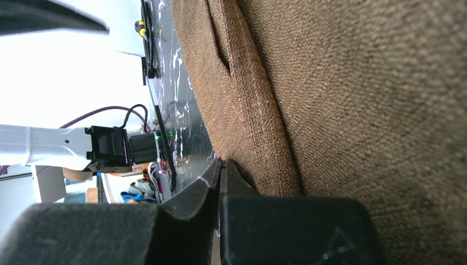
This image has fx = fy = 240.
<question>Side of the cloth @ (328, 79) with respect to the end effector: left or right?</question>
<answer>Right.</answer>
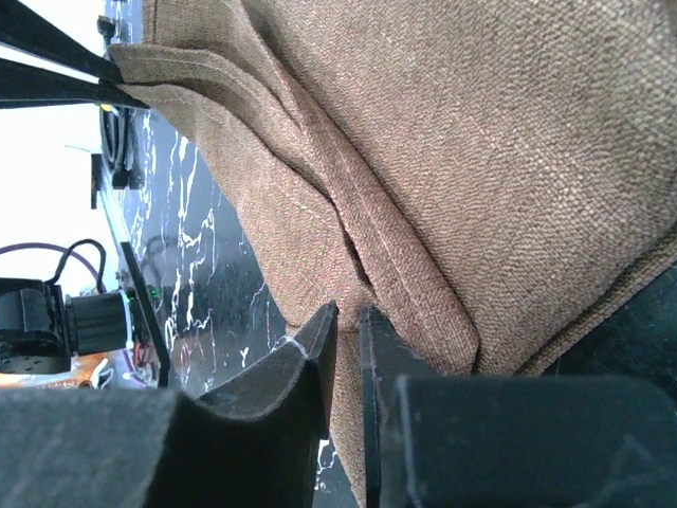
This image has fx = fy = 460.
<question>Side of the brown woven cloth napkin @ (479, 156) with respect to the end effector: left or right?</question>
<answer>Right.</answer>
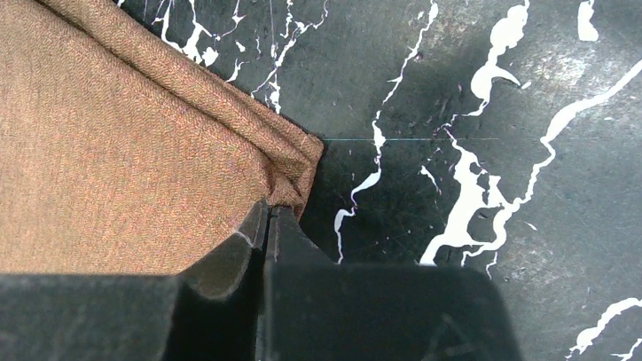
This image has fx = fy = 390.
<question>Side of the brown woven cloth napkin @ (111, 158) with respect to the end effector: left or right?</question>
<answer>Left.</answer>
